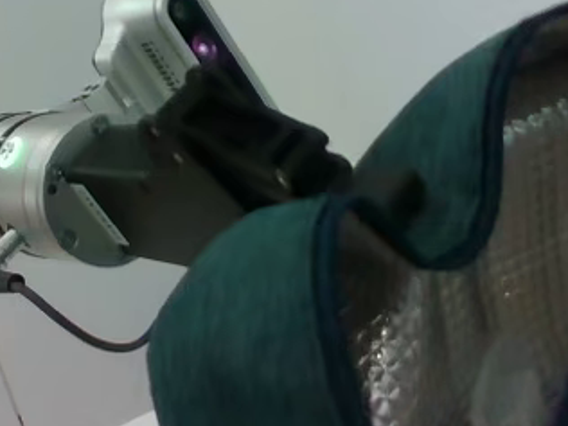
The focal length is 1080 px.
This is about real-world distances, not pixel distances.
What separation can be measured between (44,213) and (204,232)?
0.213ft

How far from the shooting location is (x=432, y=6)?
0.83m

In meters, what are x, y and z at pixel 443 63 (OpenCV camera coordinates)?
(0.124, -0.116, 0.854)

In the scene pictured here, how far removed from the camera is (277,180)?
308mm

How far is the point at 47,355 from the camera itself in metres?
1.43

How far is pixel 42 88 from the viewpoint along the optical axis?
1.38m

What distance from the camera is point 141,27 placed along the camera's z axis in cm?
42.2

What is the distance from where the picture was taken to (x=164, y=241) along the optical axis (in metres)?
0.37

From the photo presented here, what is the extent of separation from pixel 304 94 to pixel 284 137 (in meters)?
0.77

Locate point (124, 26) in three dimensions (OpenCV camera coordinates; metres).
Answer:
(-0.063, -0.074, 0.423)

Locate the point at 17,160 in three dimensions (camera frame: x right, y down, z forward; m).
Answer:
(-0.097, -0.019, 0.390)

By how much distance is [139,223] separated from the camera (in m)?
0.37

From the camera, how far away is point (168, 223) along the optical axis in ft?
1.17

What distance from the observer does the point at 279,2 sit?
104.1 cm
